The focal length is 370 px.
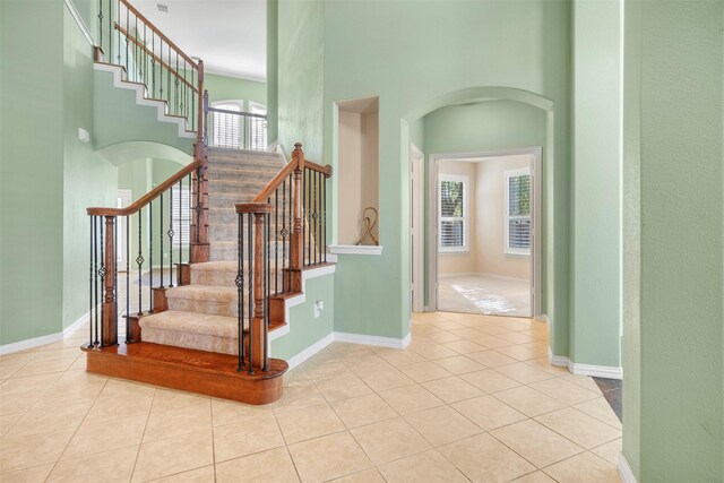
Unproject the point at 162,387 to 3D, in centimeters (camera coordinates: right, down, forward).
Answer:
(-140, 102, 259)

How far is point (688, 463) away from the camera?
56.3 inches

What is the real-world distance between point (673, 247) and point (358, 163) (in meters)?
3.10

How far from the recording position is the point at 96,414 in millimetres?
2215

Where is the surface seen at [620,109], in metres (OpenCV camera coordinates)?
(1.96, -1.00, 2.81)

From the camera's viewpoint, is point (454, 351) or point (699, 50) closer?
point (699, 50)

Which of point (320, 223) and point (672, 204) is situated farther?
point (320, 223)

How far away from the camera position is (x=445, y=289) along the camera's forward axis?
723 centimetres

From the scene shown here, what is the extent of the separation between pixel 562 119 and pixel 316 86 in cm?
245

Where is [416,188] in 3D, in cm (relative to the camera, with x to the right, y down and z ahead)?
(75, -72, 505)

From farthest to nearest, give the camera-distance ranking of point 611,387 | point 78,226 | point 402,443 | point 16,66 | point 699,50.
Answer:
point 78,226 > point 16,66 > point 611,387 > point 402,443 > point 699,50

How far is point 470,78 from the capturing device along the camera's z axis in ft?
10.8

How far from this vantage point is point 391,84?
3555 millimetres

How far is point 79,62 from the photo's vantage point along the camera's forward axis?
4105 millimetres

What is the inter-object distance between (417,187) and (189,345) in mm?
3413

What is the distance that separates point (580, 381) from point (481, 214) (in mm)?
6633

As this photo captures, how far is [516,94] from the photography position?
3268 millimetres

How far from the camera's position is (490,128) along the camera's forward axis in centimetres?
494

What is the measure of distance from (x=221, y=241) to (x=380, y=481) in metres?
3.15

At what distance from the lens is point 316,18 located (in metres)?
3.99

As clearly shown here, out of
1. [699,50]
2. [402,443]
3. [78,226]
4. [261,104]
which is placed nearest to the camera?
[699,50]

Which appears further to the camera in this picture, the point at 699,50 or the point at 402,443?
the point at 402,443

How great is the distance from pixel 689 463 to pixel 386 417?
1373mm
